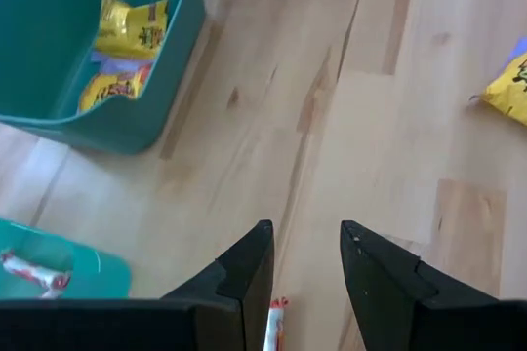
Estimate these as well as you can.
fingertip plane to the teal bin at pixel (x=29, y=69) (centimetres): 19.5
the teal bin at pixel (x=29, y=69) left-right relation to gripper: left
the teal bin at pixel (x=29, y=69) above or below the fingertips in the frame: above
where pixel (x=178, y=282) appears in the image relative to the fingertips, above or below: below
